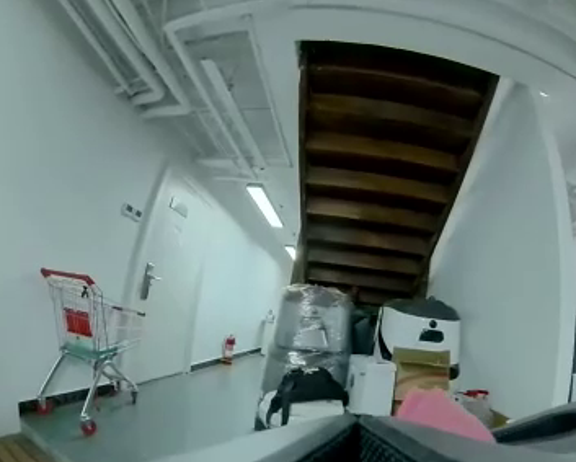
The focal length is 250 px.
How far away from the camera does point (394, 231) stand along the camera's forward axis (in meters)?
2.15

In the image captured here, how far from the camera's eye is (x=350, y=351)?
146.4 centimetres

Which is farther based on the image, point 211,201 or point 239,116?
point 211,201

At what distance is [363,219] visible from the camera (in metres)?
2.06

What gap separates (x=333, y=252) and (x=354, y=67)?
63.29 inches

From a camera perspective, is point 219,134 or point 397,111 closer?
point 397,111

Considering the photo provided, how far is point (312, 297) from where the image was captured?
1557mm

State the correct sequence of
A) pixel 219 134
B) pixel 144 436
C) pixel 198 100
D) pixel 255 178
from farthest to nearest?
1. pixel 255 178
2. pixel 219 134
3. pixel 198 100
4. pixel 144 436

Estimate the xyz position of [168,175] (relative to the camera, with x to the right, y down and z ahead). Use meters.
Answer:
(-1.159, -0.561, 2.474)

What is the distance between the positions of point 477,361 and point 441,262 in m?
1.18

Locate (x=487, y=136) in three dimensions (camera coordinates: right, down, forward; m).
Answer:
(1.433, -0.826, 1.504)

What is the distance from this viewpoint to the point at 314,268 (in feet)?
8.71

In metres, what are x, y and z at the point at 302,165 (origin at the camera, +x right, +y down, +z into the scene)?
(0.101, -0.498, 1.931)

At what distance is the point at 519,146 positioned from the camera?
1.06m

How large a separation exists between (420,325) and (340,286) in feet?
4.52

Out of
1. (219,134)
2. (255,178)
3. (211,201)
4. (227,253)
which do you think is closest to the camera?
(219,134)

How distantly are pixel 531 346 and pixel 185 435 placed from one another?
82.72 inches

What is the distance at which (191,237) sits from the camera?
114.90 inches

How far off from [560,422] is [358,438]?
14.9 centimetres

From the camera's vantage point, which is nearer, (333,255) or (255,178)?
(333,255)

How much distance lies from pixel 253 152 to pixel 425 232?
1.77 m

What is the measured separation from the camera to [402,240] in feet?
6.98

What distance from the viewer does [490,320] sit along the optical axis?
1.05 meters
